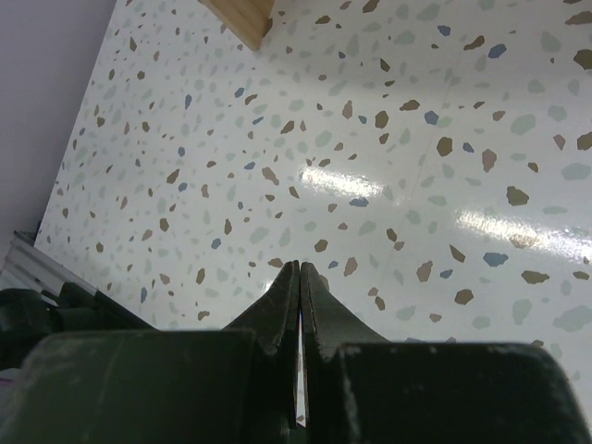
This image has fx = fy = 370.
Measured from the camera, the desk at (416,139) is 355 mm away.
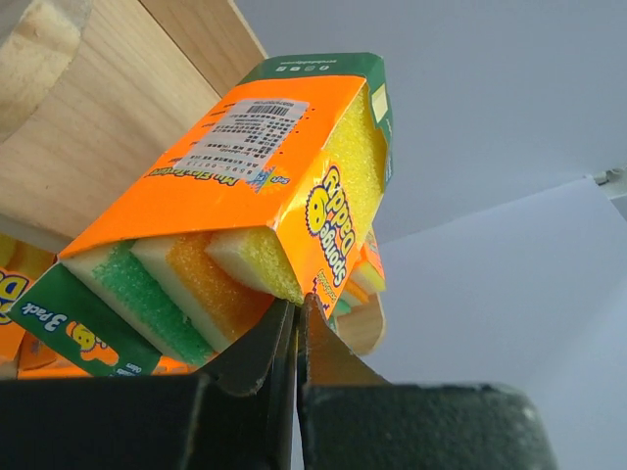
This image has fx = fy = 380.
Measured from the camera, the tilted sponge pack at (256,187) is 122 mm away.
